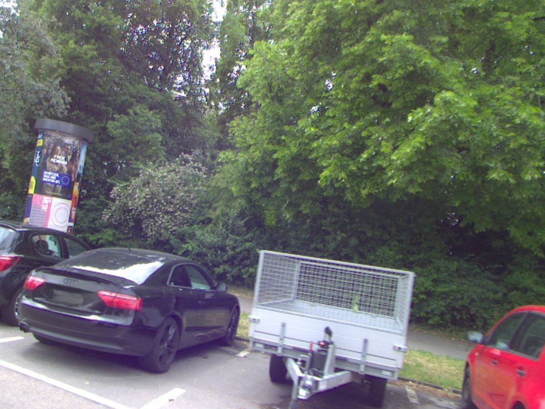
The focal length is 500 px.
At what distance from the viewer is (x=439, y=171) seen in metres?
11.8

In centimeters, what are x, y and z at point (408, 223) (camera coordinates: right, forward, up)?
(380, 1496, -54)

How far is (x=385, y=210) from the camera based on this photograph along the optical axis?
48.6ft

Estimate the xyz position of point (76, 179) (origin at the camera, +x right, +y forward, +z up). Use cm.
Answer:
(-543, 1323, 68)

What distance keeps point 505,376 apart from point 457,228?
11.1m

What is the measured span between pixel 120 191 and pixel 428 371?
1266 cm

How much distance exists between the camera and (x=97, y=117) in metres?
20.2

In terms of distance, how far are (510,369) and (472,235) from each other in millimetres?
11519

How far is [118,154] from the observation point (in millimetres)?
19857

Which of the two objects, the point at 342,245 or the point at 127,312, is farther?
the point at 342,245

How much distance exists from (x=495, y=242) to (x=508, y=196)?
8.52ft

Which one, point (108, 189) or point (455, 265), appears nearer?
point (455, 265)

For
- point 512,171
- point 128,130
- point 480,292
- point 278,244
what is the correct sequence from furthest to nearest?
point 128,130 > point 278,244 > point 480,292 > point 512,171

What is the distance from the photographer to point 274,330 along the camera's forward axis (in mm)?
5255

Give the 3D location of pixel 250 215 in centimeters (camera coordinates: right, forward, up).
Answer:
(-76, 1683, -36)

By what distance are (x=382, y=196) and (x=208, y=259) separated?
21.2 feet

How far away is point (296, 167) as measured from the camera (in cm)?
1423

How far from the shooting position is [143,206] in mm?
17564

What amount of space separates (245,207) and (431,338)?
23.2 ft

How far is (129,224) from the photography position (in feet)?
61.4

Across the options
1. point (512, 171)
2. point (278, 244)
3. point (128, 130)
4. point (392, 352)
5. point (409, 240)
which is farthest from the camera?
point (128, 130)

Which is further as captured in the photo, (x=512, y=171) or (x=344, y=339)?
(x=512, y=171)

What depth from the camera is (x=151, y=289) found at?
18.0ft
